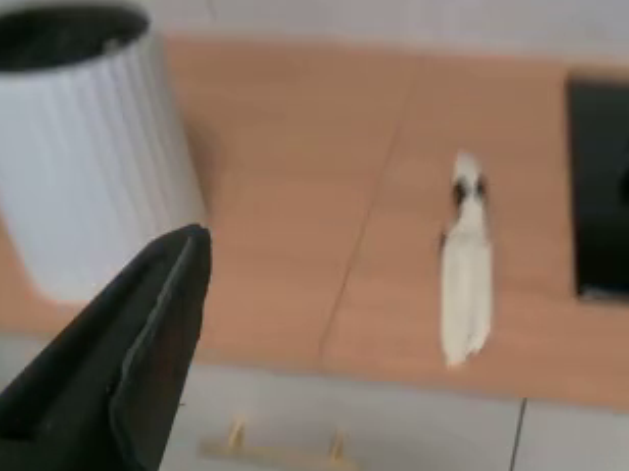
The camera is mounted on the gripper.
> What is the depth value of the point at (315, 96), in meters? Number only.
0.815
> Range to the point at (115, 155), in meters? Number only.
0.506
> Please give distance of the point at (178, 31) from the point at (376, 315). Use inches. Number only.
24.8
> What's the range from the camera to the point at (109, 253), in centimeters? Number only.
54.4
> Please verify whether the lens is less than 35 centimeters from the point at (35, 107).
no
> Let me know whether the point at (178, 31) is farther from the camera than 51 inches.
no
